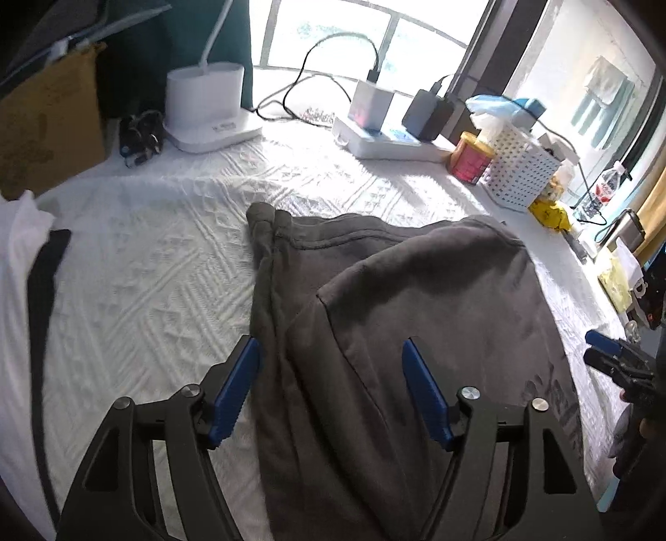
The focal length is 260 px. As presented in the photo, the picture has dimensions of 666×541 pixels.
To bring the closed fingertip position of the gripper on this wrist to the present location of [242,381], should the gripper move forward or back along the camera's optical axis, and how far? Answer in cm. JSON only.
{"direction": "back", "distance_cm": 4.3}

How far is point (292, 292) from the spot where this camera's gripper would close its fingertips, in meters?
0.035

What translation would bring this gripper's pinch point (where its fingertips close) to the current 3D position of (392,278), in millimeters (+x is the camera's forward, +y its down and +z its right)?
(11, -33, 34)

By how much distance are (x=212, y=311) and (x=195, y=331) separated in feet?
0.049

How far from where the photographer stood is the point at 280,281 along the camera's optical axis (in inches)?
5.55

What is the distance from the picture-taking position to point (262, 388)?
0.109 m

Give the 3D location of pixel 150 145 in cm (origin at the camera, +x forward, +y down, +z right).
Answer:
(16.4, -11.6, -16.2)

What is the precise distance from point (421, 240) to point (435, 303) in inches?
1.62

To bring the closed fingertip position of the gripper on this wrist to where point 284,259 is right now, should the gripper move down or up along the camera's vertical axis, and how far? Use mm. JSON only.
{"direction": "up", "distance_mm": 44}

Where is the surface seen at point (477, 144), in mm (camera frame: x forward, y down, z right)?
(268, -174, 195)

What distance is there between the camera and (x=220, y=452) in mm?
89

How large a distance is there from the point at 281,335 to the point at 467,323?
12.1 cm

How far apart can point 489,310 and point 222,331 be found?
0.183m

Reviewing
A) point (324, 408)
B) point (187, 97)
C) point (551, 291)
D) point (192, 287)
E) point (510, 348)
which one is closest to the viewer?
point (324, 408)

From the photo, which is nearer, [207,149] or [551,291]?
[207,149]

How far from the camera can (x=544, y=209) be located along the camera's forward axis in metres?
0.309

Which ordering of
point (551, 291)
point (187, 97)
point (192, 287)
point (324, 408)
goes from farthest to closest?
point (551, 291) > point (187, 97) > point (192, 287) > point (324, 408)

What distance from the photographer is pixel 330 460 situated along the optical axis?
9.3 centimetres

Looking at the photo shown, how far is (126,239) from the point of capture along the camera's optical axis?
0.433 ft

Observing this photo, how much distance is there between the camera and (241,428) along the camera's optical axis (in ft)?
0.325

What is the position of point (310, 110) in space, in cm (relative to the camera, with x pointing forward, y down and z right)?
(31.4, -23.9, -3.0)

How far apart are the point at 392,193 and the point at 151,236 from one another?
212 mm

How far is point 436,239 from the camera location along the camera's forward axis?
15.9 cm

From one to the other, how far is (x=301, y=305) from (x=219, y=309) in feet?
0.150

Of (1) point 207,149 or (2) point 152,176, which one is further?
(1) point 207,149

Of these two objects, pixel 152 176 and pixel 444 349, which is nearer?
pixel 444 349

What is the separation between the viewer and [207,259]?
144 mm
